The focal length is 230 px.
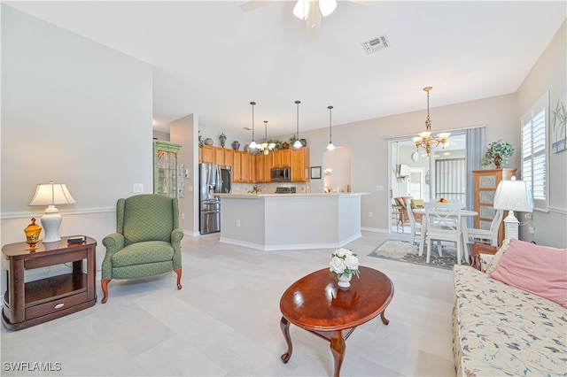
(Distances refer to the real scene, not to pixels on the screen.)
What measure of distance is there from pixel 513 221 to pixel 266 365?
3.11 m

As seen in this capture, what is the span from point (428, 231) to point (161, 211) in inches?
152

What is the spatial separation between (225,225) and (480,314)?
426 centimetres

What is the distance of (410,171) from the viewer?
8.01 m

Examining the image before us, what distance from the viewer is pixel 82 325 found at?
1.94m

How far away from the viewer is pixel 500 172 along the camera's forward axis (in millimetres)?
3949

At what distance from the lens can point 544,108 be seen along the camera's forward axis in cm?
281

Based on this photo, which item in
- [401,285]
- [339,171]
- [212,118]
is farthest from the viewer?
[339,171]

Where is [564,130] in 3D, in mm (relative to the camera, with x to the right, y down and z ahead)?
(2787, -575, 2287)

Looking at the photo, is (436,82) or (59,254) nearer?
(59,254)

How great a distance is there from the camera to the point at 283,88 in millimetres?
4082

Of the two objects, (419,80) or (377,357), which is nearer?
(377,357)

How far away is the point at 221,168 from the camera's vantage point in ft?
20.7

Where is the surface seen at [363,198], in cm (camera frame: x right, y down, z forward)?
(212, 27, 612)

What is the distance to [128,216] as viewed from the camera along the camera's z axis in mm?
2848

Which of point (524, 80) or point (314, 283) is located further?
point (524, 80)

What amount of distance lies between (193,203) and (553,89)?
20.3 ft

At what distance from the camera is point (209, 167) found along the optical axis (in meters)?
5.91

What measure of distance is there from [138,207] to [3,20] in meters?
2.19

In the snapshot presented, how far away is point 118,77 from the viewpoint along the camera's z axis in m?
2.99

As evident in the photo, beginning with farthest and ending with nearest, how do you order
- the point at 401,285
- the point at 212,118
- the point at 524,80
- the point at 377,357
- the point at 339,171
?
the point at 339,171
the point at 212,118
the point at 524,80
the point at 401,285
the point at 377,357

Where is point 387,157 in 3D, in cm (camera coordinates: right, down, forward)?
(258, -76, 573)

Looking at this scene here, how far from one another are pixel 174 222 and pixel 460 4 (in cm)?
388
